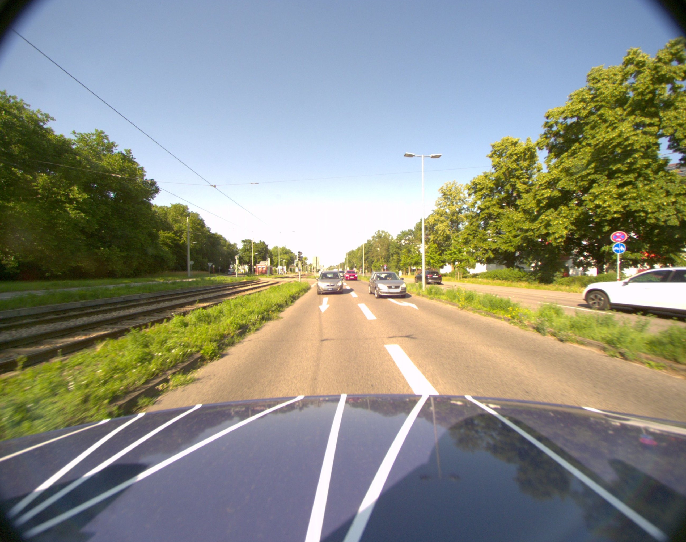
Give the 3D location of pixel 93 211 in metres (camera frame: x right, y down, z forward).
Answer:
(-30.65, -7.29, 30.09)

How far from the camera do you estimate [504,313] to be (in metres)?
7.15

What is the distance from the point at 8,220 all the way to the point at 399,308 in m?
33.8

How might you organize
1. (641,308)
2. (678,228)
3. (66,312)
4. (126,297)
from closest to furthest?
(641,308)
(66,312)
(126,297)
(678,228)

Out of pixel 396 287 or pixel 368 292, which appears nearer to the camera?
pixel 396 287

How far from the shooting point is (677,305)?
23.0ft

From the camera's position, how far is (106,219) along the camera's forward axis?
33.4 metres

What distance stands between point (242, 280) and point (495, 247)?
31588 mm

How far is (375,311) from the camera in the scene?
9609mm

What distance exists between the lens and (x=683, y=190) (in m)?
15.2

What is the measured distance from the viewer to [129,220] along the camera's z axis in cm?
3733

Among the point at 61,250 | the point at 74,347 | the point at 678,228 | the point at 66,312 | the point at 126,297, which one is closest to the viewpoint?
the point at 74,347

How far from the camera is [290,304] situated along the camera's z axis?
443 inches

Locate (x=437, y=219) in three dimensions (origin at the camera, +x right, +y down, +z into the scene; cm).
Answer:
(1700, -913, 4336)

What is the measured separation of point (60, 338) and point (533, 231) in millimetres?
28559

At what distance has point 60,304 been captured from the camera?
9.58 meters

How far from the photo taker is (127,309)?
938cm

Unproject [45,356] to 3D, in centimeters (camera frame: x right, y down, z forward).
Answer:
(-583, 168, 477)

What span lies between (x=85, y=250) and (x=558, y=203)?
4974cm

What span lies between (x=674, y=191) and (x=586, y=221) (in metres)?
4.29

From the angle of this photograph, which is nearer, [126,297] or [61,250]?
[126,297]

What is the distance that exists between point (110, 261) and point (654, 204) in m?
53.2

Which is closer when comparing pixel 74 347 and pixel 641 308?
pixel 74 347
